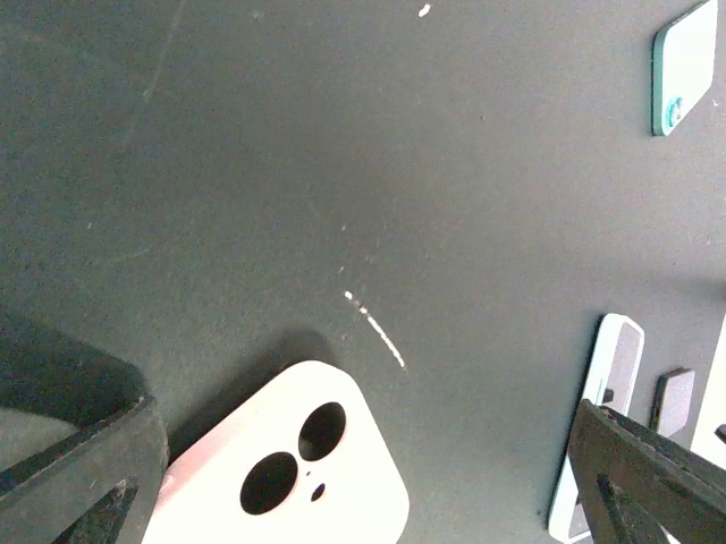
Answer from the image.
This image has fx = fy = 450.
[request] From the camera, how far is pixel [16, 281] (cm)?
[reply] Roughly 7.8cm.
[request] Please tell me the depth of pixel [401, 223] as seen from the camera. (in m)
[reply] Roughly 0.145m.
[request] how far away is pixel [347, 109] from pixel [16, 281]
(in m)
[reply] Roughly 0.086m.
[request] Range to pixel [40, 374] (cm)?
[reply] Roughly 8.3cm.
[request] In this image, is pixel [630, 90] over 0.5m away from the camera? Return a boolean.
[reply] False
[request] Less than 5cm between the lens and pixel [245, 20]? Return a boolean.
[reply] False
